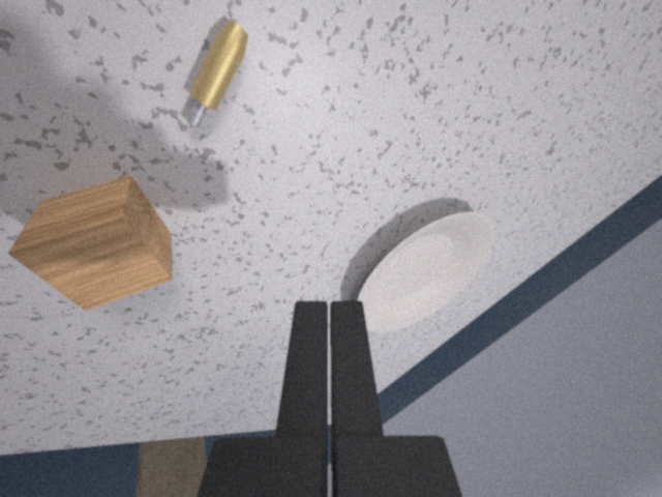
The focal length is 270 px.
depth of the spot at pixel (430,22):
0.141 m
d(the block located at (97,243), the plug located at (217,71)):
0.082 m
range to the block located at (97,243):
0.106 m
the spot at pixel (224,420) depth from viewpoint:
0.330 m
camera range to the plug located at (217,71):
0.109 m
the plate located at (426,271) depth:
0.295 m
